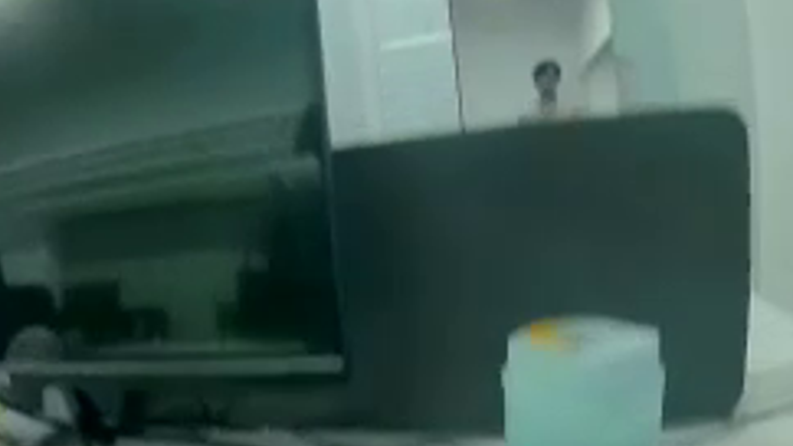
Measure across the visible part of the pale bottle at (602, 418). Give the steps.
Real span ~ 8.6 cm
Opposite edges: (502, 418), (660, 418)
Span in the image = 660 - 502 = 158 px
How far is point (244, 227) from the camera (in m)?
0.348
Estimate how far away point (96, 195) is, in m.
0.369
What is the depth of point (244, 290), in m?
0.354
